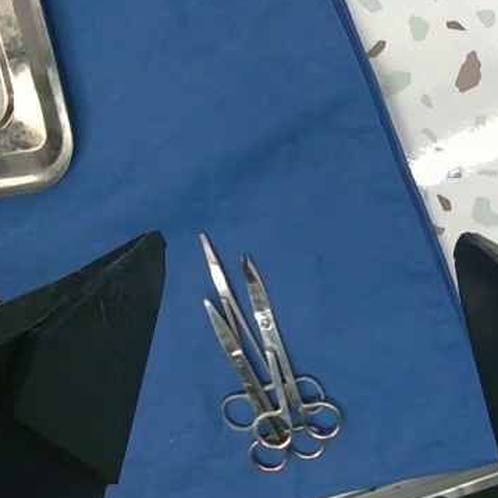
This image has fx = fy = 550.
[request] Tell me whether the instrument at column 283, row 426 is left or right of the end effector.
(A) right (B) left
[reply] B
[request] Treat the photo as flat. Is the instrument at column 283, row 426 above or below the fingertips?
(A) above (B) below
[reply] B
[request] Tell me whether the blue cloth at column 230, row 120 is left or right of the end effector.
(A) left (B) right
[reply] A
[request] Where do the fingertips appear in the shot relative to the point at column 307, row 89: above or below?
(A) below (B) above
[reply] A
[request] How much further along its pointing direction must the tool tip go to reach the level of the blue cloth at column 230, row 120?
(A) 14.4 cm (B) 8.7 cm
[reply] A
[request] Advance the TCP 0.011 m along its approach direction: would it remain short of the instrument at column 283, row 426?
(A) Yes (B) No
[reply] A
